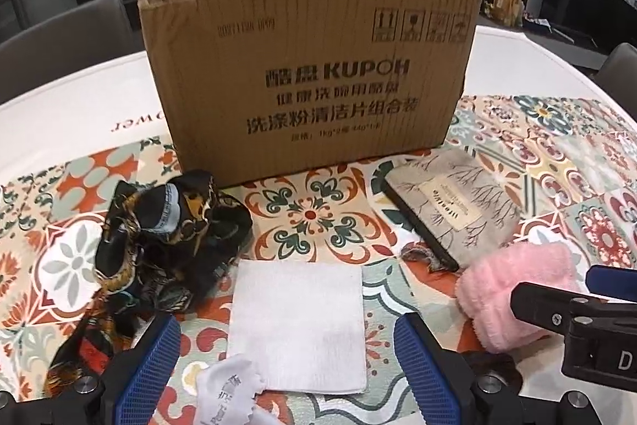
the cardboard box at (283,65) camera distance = 19.1 centimeters
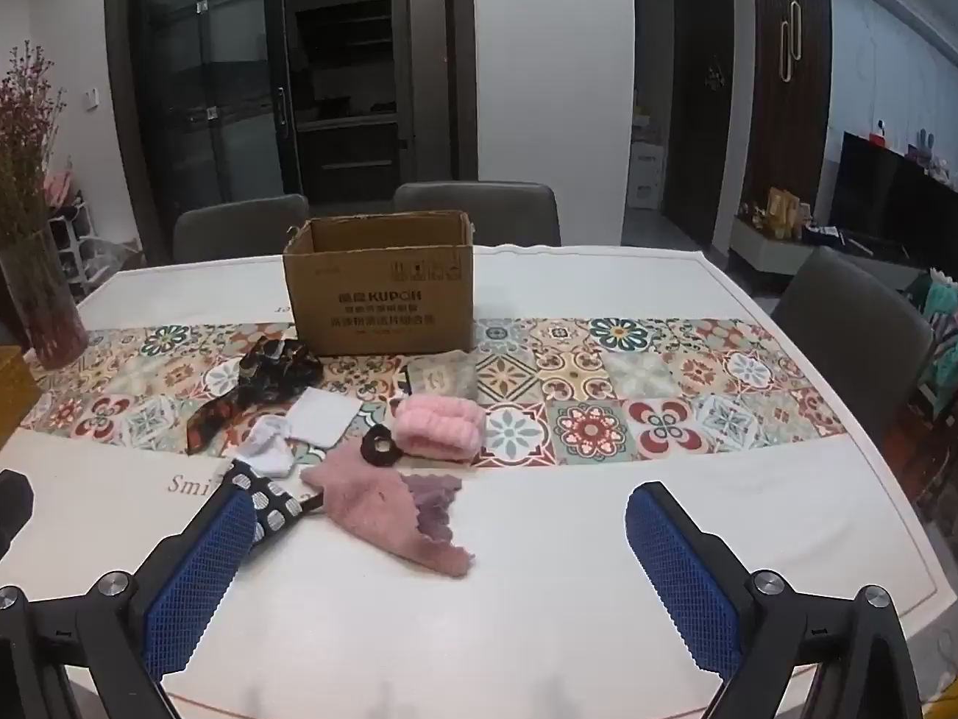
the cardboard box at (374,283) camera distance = 54.0 centimeters
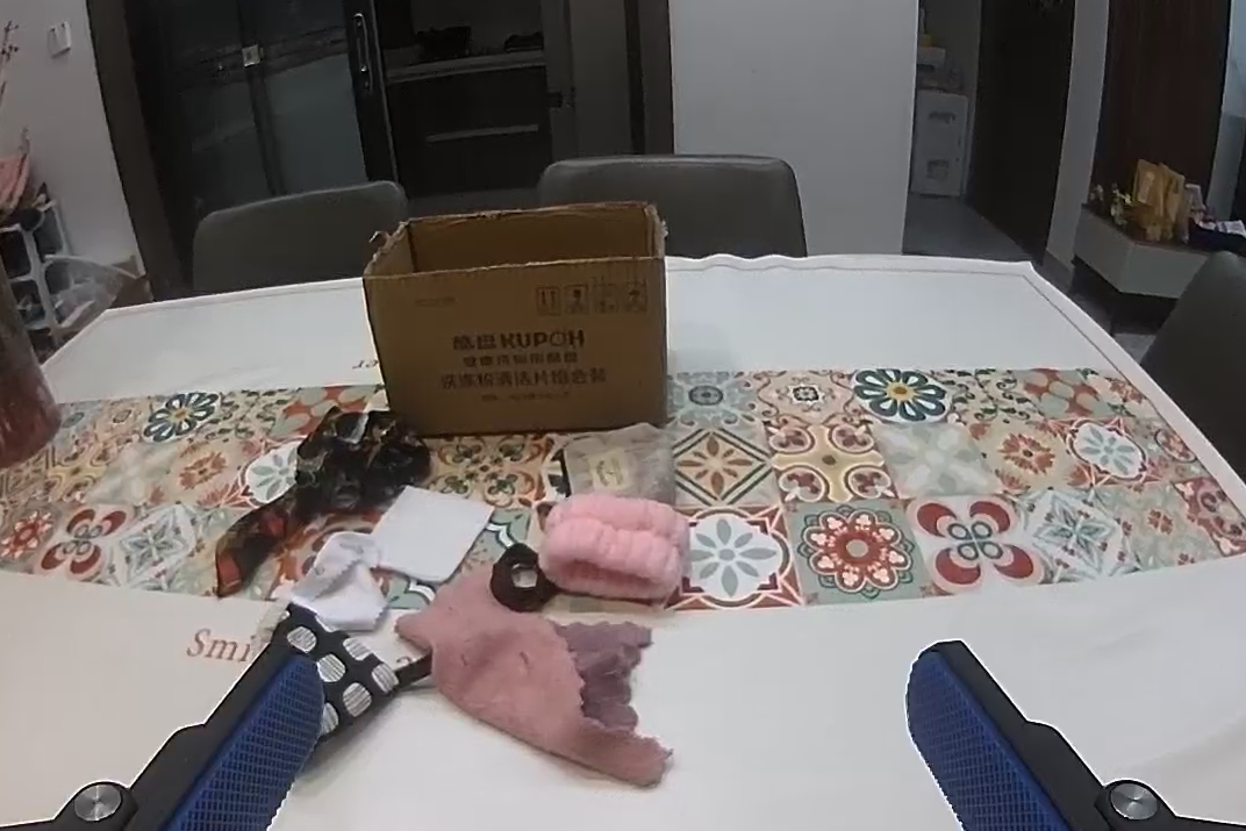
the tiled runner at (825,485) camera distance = 52.6 centimeters
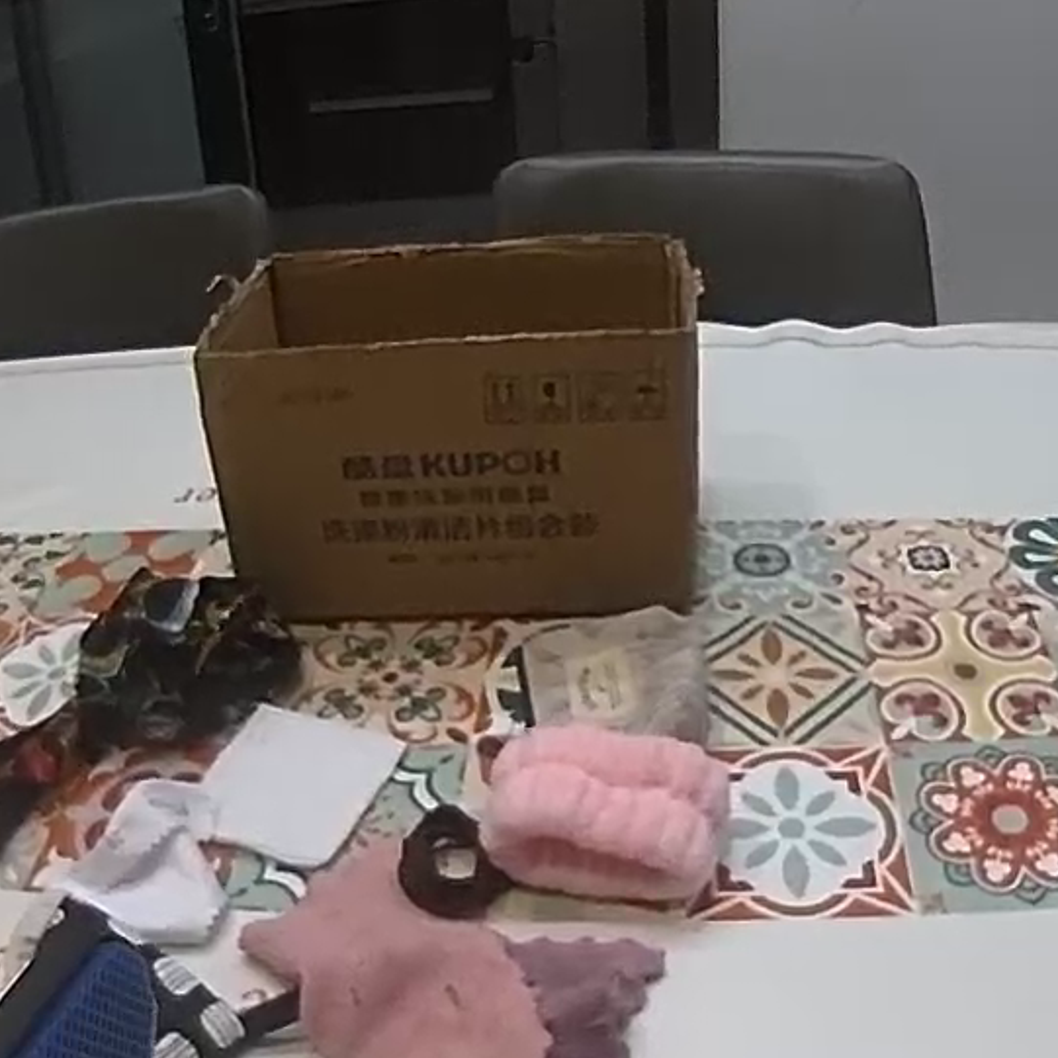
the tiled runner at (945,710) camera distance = 53.6 centimeters
